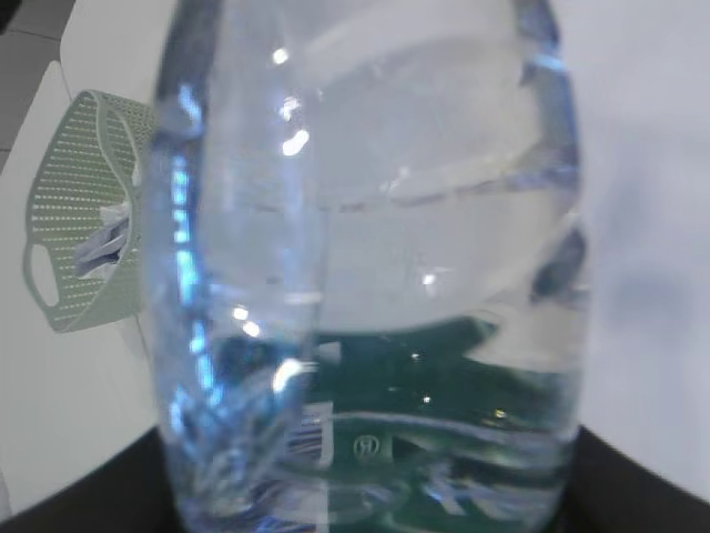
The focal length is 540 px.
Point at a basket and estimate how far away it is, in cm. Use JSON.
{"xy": [90, 171], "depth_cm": 52.7}
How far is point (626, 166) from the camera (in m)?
0.257
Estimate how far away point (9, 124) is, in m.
1.239
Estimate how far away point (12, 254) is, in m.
0.853
